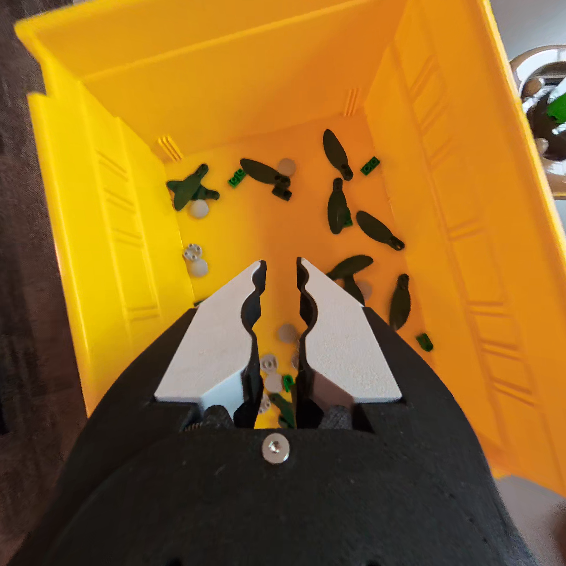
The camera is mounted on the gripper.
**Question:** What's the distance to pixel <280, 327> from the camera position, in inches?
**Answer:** 7.8 inches

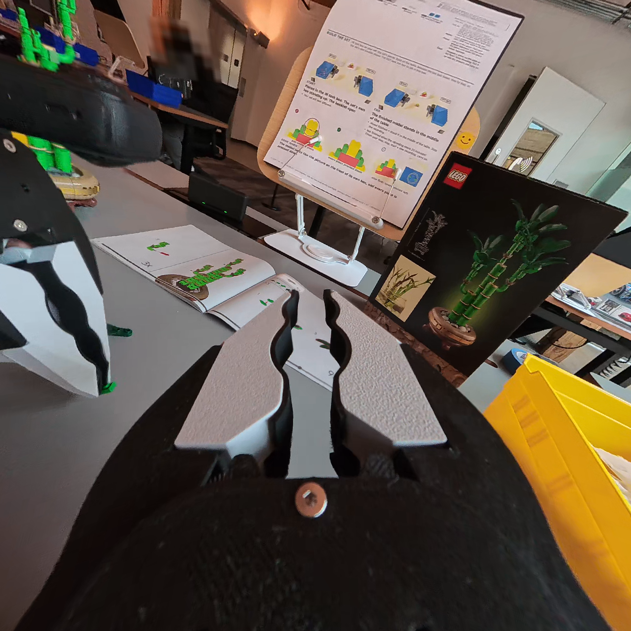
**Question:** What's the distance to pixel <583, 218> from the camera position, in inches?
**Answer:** 10.7 inches

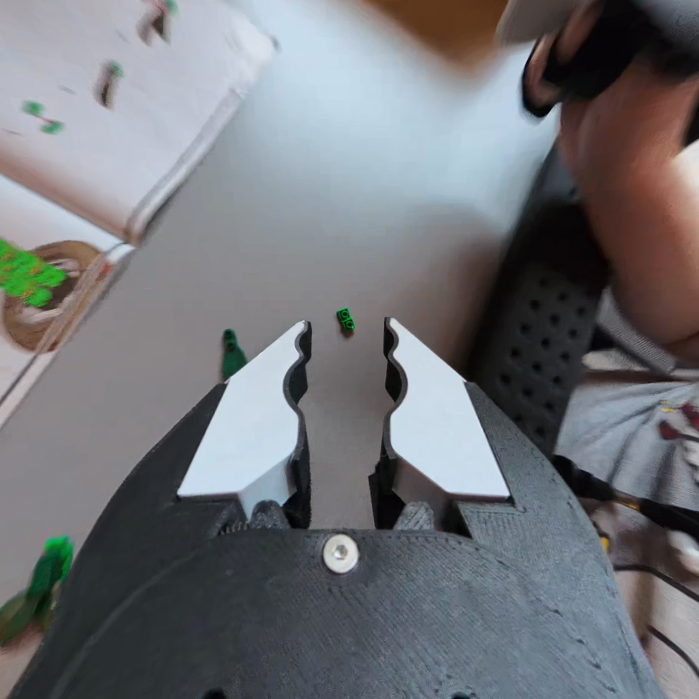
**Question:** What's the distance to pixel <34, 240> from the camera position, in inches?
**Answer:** 6.8 inches

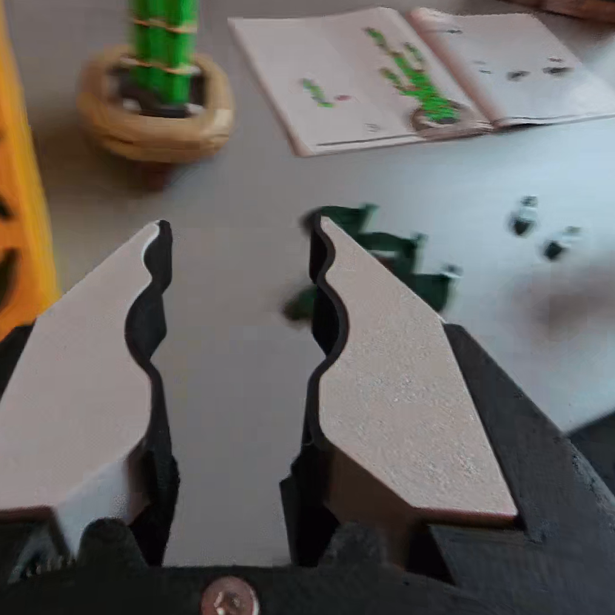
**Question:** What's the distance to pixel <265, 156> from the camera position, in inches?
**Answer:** 14.4 inches

